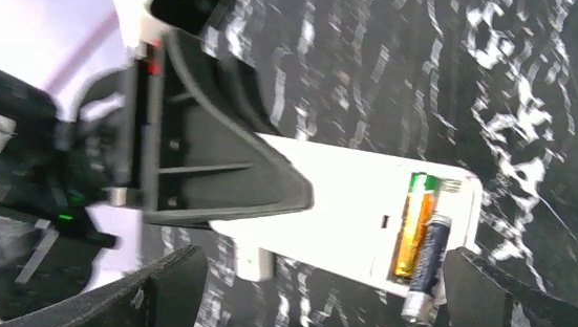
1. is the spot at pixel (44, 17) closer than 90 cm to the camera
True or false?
true
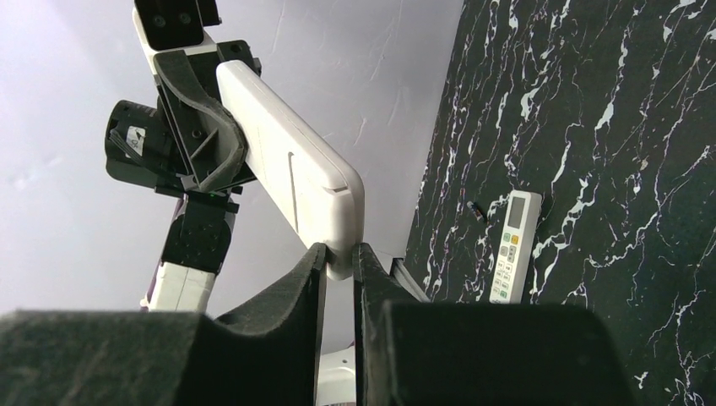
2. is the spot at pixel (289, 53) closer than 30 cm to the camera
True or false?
false
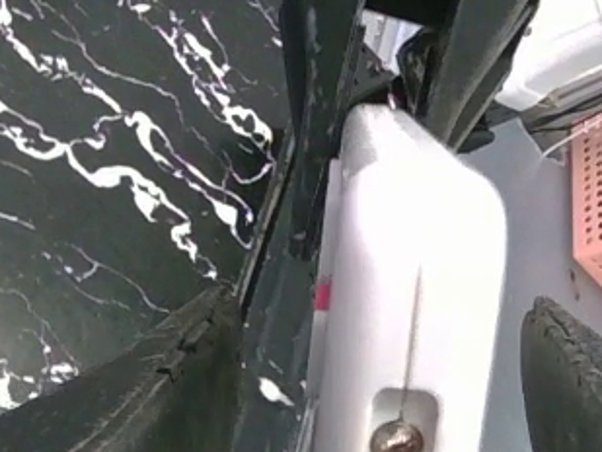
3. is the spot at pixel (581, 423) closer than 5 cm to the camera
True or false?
false
